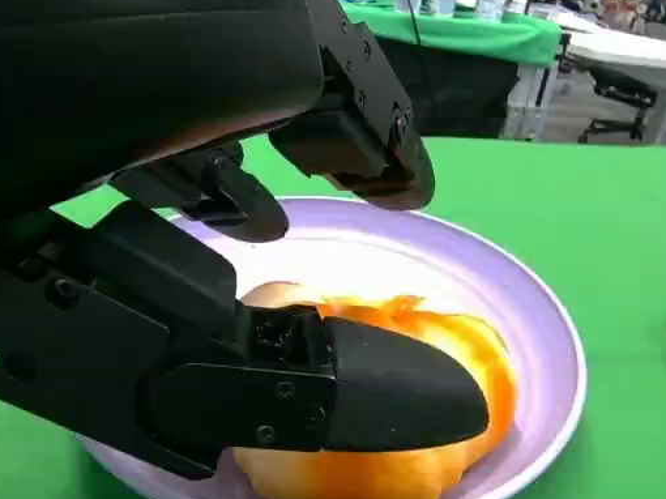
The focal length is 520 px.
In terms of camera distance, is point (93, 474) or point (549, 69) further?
point (549, 69)

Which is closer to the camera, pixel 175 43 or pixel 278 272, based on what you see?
pixel 175 43

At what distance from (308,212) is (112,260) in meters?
0.204

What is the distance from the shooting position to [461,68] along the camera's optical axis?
2.972 feet

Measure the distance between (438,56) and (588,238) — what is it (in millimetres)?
652

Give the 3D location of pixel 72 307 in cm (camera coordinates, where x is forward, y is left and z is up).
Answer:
(8.1, 4.1, -0.9)

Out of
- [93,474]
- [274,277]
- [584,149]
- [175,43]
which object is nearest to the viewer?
[175,43]

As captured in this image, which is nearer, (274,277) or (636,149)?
(274,277)

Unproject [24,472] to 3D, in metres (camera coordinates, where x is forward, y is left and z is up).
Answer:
(0.153, 0.093, -0.067)

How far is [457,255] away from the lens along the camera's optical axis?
260 millimetres

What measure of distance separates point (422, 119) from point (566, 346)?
31.96 inches

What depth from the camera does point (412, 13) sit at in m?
0.869

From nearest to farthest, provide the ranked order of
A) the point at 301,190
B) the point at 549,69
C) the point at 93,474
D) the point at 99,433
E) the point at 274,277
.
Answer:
the point at 99,433 → the point at 93,474 → the point at 274,277 → the point at 301,190 → the point at 549,69

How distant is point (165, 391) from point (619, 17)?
613.4 centimetres

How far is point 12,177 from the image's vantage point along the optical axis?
5.8 centimetres

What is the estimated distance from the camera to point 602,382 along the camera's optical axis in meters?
0.207

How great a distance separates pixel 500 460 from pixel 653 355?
113 mm

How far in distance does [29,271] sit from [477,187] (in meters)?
0.361

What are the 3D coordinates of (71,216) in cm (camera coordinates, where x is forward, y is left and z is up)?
(30.6, 15.7, 2.0)

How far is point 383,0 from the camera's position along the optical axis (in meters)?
0.978

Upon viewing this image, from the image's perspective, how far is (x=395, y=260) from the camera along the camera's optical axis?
10.68 inches

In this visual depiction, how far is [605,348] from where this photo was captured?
0.227 metres

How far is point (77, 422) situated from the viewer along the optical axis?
8.3 cm
